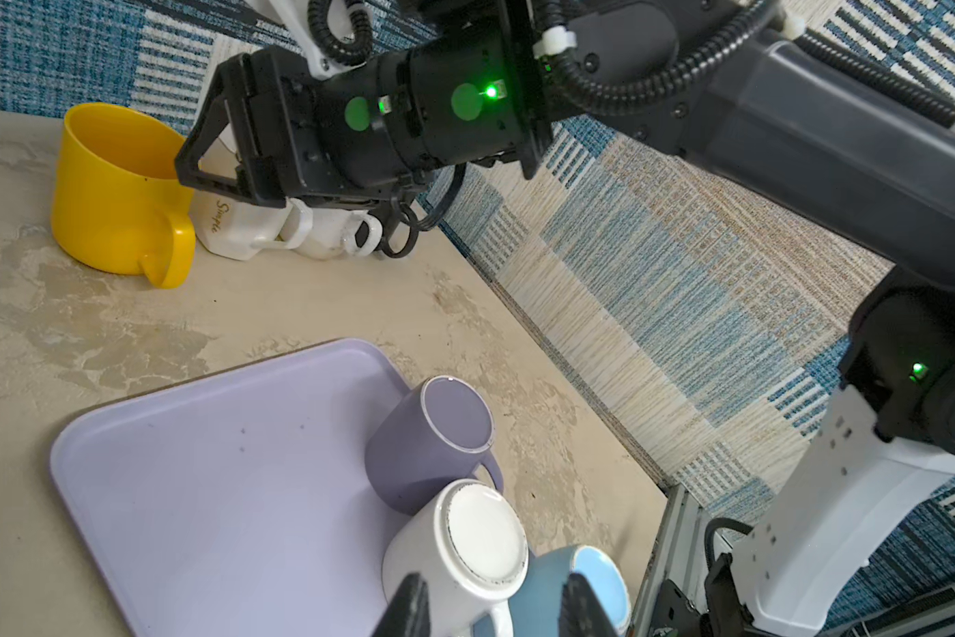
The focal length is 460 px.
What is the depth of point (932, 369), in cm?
24.4
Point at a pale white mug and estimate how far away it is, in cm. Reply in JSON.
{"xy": [459, 543], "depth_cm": 30.8}
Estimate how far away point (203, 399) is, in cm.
35.1
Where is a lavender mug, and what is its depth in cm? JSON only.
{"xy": [427, 446], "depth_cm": 35.7}
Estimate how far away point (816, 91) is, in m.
0.198
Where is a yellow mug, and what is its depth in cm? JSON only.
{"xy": [123, 227], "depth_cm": 33.9}
